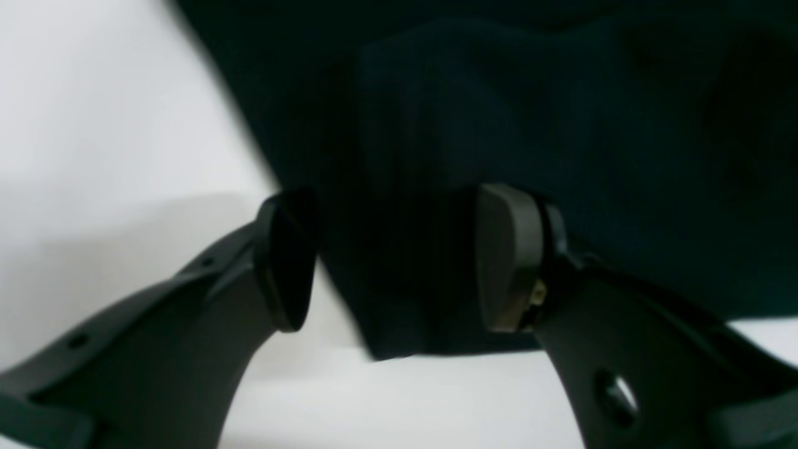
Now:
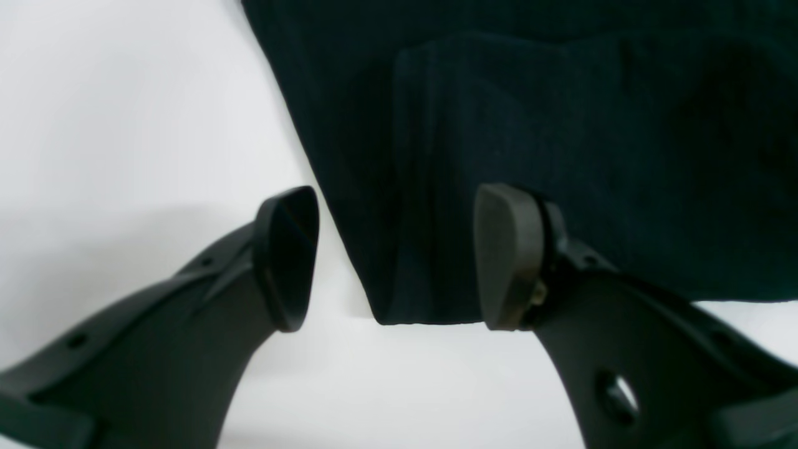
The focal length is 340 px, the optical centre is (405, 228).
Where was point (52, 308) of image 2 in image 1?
[34, 280]
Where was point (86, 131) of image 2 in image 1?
[59, 68]
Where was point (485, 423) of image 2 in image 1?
[544, 408]
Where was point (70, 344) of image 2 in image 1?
on the gripper
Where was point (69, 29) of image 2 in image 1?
out of view
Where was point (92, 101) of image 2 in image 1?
[64, 29]
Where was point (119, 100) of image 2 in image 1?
[96, 26]
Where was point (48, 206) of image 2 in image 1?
[19, 160]
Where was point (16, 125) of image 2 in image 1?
out of view
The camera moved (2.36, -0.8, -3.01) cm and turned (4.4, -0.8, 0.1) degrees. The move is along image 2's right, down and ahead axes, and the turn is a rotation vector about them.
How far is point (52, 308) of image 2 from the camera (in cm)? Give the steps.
Same point in image 1: (34, 280)
Lens distortion: too large to triangulate
Depth: about 22.2 cm
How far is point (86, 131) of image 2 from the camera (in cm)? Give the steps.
Same point in image 1: (59, 68)
Lens distortion: too large to triangulate
Depth: about 20.5 cm
